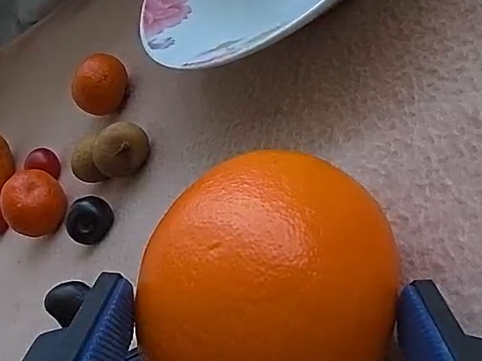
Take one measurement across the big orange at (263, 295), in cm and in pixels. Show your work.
Physical span ≈ 5.7 cm
Endpoints: (137, 295), (396, 295)
Apparent span = 396 - 137 = 259 px
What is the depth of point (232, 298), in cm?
9.9
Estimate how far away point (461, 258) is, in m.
0.124
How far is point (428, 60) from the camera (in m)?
0.162
